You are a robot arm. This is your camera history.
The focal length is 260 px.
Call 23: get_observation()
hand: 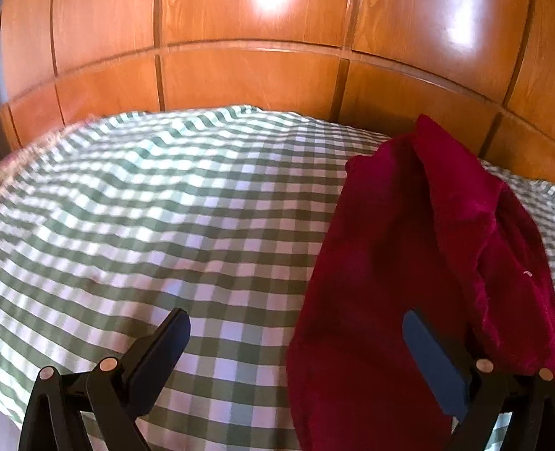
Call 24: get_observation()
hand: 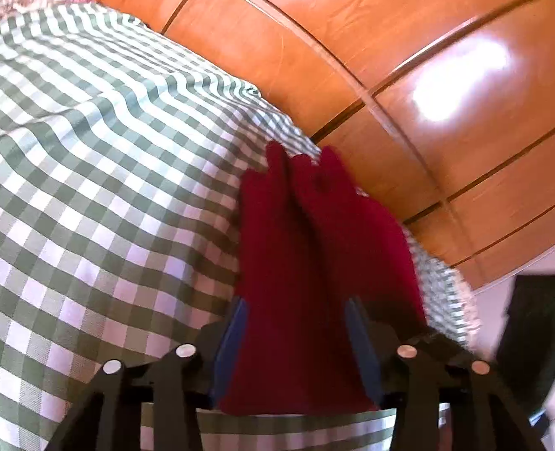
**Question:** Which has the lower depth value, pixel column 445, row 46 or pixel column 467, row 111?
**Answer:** Pixel column 445, row 46.

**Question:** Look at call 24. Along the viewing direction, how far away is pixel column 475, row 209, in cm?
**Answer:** 62 centimetres, roughly.

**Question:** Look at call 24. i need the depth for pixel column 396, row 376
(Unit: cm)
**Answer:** Roughly 6 centimetres from the viewpoint.

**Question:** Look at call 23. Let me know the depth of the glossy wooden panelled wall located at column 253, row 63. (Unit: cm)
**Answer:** 45 centimetres from the camera.

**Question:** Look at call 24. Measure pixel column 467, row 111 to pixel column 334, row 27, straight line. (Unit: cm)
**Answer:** approx 34 centimetres

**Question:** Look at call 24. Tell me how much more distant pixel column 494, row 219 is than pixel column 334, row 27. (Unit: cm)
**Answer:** Roughly 30 centimetres.

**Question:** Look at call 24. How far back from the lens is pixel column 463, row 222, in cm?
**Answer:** 67 centimetres or so.

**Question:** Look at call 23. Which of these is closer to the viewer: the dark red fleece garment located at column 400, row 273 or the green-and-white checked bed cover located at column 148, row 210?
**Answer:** The dark red fleece garment sits closer.

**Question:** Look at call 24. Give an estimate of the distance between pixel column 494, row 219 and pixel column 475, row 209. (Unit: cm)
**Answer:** Estimated: 13 centimetres.

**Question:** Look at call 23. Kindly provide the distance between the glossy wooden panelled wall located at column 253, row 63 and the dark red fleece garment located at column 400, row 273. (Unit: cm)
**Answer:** They're about 47 centimetres apart.

